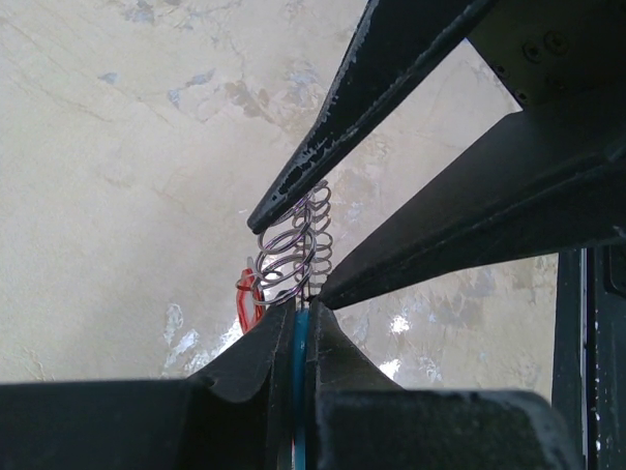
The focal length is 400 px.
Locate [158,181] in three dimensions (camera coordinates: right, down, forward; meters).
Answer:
(-0.145, -0.050, 0.383)

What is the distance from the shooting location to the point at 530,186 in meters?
0.069

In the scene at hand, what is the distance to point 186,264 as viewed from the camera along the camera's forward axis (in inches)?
13.72

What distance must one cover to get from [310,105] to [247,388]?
17.24 inches

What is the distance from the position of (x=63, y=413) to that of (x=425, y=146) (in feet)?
1.573

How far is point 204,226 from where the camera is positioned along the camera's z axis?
369 mm

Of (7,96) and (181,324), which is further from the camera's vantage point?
(7,96)

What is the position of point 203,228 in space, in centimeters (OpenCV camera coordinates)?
(-9.9, -0.6, 36.8)

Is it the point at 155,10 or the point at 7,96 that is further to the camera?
the point at 155,10

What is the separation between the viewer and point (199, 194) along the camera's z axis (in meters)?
0.384

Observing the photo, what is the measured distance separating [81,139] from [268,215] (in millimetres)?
368

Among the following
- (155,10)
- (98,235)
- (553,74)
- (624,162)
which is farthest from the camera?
(155,10)

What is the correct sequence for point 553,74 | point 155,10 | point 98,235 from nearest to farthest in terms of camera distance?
point 553,74 → point 98,235 → point 155,10

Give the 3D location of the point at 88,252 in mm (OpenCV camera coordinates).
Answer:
(-186, 14, 339)

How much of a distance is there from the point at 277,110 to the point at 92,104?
0.189 metres

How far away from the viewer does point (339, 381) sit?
74 mm

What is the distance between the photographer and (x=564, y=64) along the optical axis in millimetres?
90

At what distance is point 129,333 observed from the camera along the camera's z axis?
1.029 feet

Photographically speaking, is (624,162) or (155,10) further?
(155,10)

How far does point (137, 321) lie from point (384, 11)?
313 millimetres

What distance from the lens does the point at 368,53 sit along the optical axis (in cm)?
6.9

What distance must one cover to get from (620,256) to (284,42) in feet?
1.539

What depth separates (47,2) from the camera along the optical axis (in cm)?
46.8
